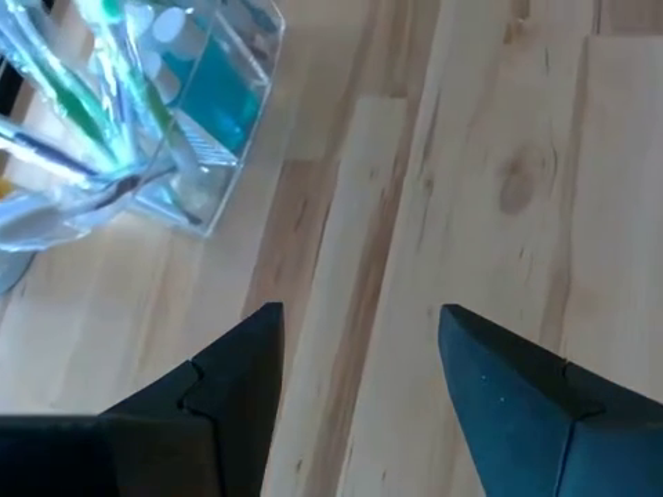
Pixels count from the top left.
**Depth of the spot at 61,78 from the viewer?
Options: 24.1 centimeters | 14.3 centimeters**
24.1 centimeters

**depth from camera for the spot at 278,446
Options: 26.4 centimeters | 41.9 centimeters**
26.4 centimeters

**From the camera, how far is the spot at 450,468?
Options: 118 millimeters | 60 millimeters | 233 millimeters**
233 millimeters

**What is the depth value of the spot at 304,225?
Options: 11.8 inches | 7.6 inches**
11.8 inches

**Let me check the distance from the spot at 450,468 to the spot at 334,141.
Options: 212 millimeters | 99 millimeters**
212 millimeters

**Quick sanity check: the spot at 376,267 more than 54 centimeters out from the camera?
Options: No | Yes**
No

